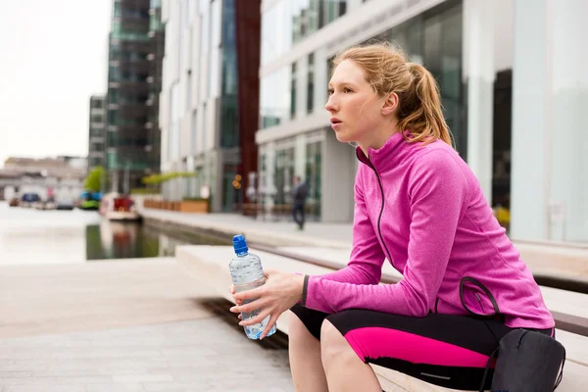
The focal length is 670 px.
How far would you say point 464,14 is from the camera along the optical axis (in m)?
14.7

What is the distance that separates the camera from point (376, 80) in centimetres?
201

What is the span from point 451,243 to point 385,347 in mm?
328

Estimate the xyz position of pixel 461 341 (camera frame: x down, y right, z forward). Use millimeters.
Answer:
(377, 433, 1727)

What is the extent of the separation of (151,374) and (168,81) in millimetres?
60864

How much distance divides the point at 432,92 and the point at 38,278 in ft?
22.9

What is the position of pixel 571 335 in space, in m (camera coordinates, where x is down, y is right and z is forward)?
(0.50, 0.99, 2.38)

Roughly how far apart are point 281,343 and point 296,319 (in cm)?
265

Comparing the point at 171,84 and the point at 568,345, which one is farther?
the point at 171,84

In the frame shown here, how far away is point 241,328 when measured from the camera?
5.08 metres

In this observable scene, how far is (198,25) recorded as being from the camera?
49312mm

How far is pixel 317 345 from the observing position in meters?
2.05

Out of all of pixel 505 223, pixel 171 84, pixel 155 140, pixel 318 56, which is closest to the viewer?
pixel 505 223

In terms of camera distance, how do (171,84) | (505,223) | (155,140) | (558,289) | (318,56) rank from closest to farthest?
(558,289)
(505,223)
(318,56)
(171,84)
(155,140)

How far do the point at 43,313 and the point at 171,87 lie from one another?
2247 inches

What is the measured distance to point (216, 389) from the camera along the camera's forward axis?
139 inches

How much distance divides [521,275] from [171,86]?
60.7m

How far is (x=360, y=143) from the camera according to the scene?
6.95 feet

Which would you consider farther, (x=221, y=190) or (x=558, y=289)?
(x=221, y=190)

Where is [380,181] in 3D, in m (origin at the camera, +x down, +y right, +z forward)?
(-0.04, 0.27, 2.06)

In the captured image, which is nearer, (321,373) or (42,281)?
(321,373)

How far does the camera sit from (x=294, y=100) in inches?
1098

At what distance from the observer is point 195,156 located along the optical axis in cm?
5009
